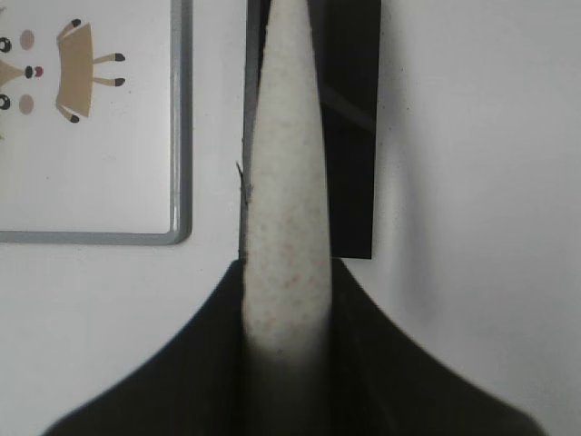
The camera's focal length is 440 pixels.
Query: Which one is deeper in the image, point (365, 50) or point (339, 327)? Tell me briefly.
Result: Point (365, 50) is the more distant one.
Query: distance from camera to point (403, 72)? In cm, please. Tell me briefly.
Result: Its depth is about 26.9 centimetres.
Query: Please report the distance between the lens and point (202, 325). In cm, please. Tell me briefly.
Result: Roughly 8.5 centimetres from the viewpoint.
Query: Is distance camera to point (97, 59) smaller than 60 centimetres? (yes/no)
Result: Yes.
